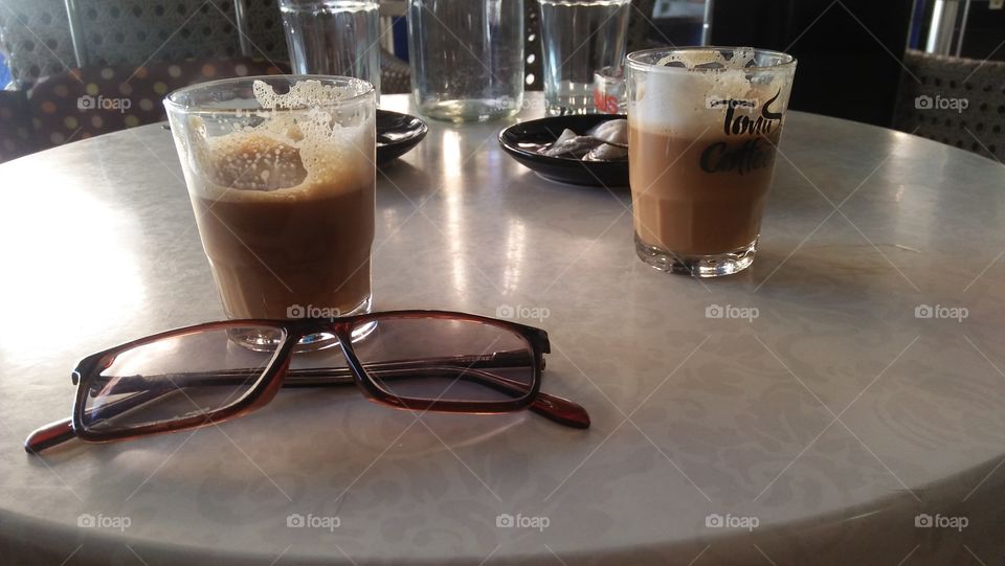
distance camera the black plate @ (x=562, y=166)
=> 19.4in
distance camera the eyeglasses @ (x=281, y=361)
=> 11.8in
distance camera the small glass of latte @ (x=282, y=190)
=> 12.9in
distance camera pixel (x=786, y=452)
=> 11.2in
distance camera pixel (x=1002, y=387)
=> 12.1in
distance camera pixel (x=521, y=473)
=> 10.9in
